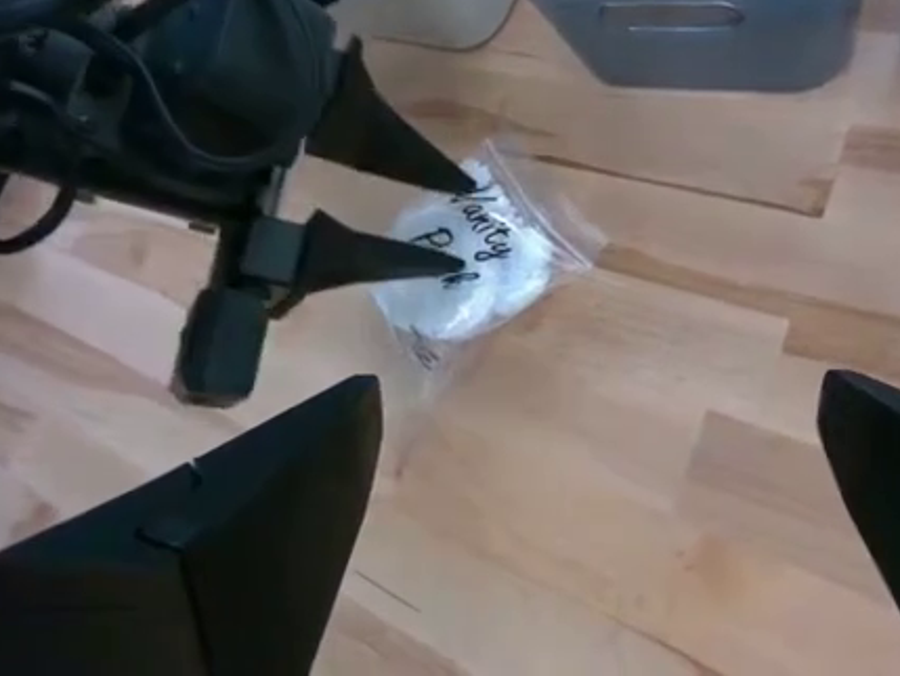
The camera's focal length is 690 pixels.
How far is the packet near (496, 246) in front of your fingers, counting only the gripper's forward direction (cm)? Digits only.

19.7

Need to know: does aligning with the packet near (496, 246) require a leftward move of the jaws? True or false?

True.

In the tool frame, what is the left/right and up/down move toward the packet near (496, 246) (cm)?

left by 3.6 / down by 3.1

